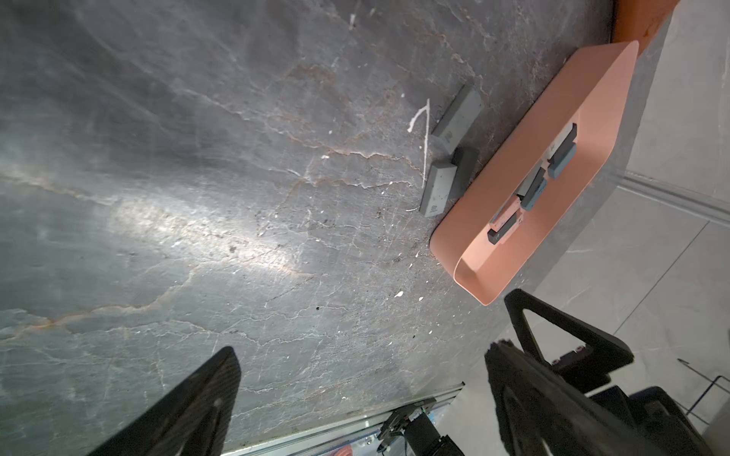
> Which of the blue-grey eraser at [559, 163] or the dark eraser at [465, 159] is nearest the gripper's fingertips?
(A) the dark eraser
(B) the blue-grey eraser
A
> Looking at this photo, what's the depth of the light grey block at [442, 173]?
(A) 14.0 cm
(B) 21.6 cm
B
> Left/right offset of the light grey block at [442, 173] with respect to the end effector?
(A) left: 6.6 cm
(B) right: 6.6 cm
B
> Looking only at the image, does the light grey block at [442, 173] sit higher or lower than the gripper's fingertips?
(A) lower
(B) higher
B
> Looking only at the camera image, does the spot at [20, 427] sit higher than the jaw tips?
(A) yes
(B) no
B
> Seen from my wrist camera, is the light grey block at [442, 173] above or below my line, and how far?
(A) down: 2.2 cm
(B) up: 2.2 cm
B
